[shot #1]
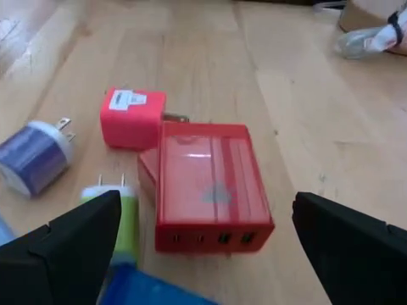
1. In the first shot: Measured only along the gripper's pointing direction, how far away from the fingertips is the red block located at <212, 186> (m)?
0.006 metres.
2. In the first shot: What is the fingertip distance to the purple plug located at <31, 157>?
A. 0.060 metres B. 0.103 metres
B. 0.103 metres
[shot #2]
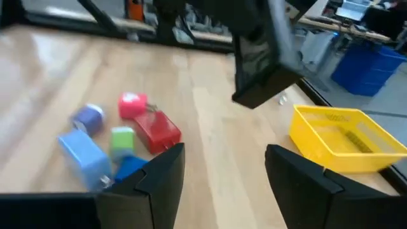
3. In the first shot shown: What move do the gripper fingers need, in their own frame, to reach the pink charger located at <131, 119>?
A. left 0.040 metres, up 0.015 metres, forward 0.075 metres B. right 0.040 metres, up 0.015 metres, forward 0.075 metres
A. left 0.040 metres, up 0.015 metres, forward 0.075 metres
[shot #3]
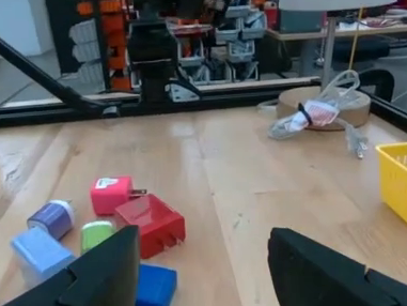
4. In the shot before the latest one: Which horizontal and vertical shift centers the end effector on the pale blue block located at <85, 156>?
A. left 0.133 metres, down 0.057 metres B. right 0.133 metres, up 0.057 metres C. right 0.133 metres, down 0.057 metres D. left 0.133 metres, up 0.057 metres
A. left 0.133 metres, down 0.057 metres
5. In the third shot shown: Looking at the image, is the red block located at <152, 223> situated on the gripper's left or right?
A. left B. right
A. left
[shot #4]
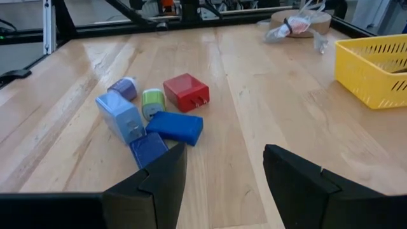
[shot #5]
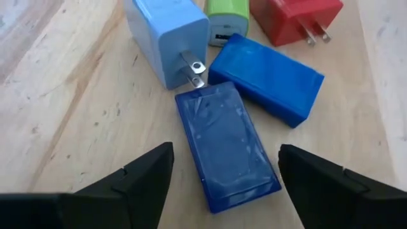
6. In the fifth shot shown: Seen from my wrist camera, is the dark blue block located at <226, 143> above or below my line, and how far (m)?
Up 0.008 metres.
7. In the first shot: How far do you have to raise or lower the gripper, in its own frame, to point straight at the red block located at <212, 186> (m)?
Up 0.003 metres.
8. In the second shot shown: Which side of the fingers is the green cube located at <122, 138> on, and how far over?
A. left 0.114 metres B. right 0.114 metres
A. left 0.114 metres
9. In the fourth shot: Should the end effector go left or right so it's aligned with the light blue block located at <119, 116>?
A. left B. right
A. left
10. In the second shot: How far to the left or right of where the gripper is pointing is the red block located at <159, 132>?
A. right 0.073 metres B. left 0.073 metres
B. left 0.073 metres
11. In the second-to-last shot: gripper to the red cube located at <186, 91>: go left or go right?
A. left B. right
A. left
